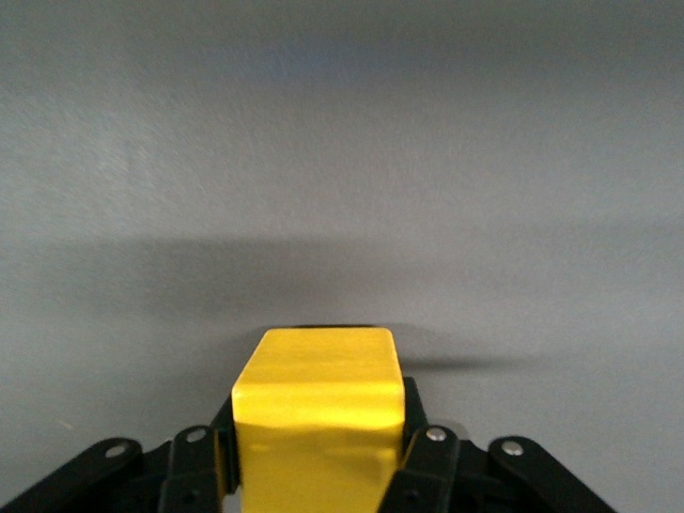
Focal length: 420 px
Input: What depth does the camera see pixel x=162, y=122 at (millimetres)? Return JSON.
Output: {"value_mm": 162}
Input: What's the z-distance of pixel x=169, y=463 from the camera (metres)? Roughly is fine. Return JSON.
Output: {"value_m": 0.10}
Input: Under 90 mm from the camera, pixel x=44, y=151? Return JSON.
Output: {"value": false}
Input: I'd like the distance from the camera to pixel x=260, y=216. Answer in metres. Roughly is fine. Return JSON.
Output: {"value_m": 0.17}
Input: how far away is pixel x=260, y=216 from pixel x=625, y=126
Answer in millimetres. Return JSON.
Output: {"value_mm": 152}
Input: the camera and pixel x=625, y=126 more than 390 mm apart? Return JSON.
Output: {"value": false}
